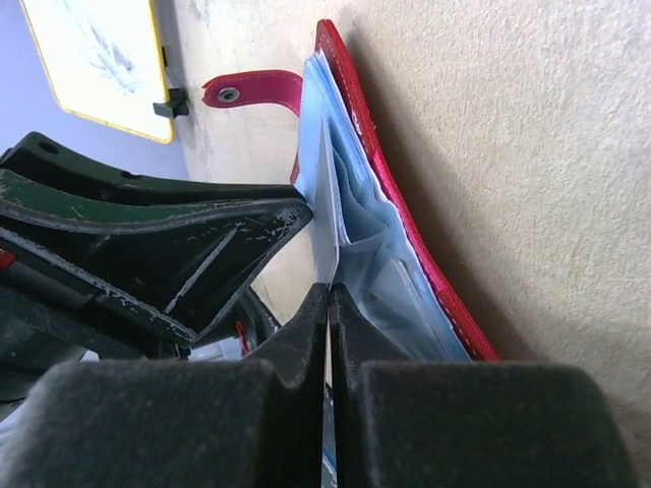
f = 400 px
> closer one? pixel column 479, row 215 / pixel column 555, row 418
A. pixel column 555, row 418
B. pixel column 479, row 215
A.
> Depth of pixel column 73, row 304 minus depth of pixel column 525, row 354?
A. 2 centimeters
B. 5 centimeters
B.
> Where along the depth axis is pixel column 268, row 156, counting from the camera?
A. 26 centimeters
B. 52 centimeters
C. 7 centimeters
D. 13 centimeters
A.
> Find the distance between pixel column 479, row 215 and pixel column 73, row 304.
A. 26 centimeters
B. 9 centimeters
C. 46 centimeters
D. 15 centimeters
D.
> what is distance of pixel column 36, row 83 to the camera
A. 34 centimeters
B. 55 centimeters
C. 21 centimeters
B.
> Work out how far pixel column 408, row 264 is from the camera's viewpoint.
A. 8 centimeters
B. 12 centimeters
B.
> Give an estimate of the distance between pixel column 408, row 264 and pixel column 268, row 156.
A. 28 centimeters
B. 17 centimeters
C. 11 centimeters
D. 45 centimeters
B.
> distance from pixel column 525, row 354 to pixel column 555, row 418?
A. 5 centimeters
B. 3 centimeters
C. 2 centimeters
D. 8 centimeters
D.
